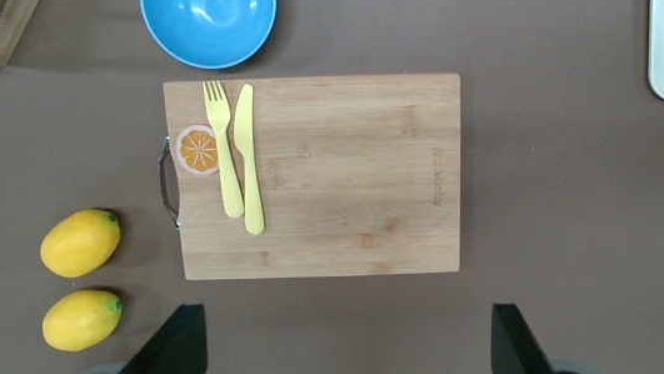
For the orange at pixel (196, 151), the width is 4.6 cm.
